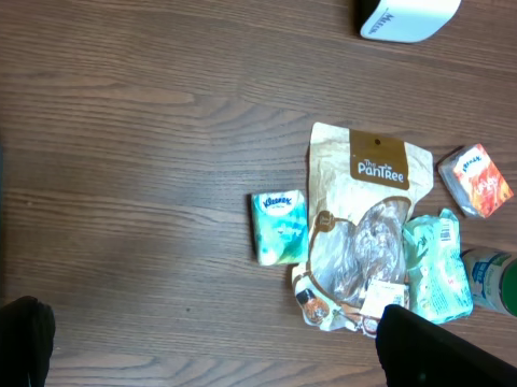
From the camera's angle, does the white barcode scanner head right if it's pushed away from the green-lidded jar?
No

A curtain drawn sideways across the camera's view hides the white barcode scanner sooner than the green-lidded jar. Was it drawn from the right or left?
Left

